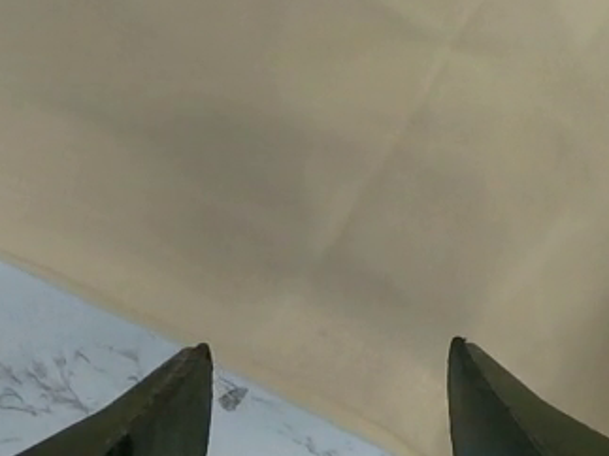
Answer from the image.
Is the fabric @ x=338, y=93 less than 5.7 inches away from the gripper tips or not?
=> Yes
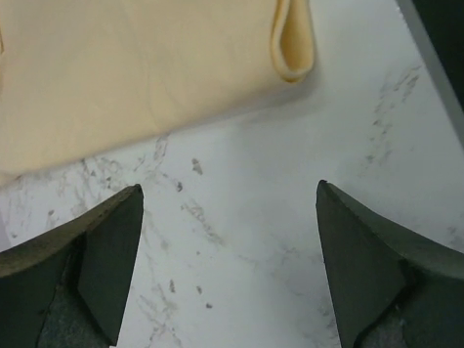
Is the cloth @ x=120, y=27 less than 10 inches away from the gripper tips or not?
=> Yes
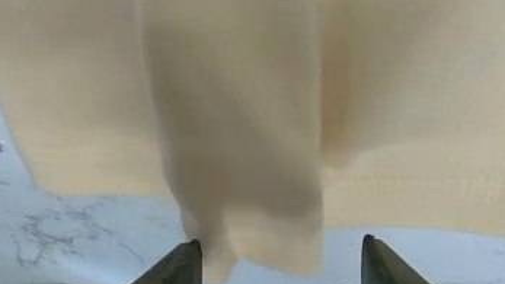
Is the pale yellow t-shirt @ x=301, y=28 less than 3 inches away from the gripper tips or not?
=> Yes
